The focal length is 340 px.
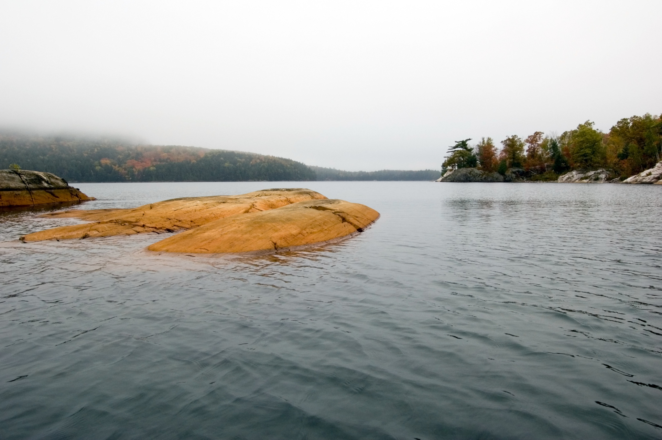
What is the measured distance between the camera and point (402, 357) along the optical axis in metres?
5.26

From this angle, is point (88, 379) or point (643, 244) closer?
point (88, 379)

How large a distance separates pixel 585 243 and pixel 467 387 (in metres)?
12.6

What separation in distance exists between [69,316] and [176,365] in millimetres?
3564

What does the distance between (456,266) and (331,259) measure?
408cm

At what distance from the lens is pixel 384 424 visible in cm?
382

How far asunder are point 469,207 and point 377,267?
2546cm

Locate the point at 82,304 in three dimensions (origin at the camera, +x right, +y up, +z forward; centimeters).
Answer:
(-562, -191, 773)

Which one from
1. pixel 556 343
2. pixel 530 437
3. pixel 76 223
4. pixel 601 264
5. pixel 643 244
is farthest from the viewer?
pixel 76 223

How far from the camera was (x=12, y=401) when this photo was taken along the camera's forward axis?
14.1 ft

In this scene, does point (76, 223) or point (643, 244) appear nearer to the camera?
point (643, 244)

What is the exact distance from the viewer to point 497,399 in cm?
419

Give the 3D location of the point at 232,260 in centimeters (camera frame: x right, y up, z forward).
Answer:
(-335, -139, 1166)

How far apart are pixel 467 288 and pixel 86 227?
17.8 m

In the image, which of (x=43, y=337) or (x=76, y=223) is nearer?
(x=43, y=337)

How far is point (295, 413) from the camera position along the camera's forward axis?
159 inches

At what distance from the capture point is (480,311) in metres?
6.98

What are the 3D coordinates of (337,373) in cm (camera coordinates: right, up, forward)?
(9, -218, 485)

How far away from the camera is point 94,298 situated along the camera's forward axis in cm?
812

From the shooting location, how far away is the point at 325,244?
14438 millimetres

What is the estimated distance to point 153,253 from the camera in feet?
41.7

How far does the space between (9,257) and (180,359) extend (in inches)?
469

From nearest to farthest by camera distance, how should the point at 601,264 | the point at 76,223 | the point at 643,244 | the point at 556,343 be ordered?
1. the point at 556,343
2. the point at 601,264
3. the point at 643,244
4. the point at 76,223
